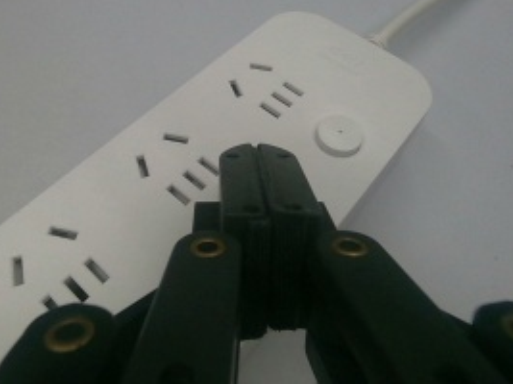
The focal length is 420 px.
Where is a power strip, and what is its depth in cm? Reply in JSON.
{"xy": [306, 91], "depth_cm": 14.2}
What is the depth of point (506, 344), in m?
0.052
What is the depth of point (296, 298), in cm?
7.5
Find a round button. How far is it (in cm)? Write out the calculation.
Location: (337, 137)
Edge pixels: (316, 136), (362, 136)
Span in pixels = 362 - 316 = 46 px
True span ~ 1.4 cm
Depth = focal length * true span / span in pixels = 420 * 1.4 / 46 = 12.8 cm
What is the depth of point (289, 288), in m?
0.075
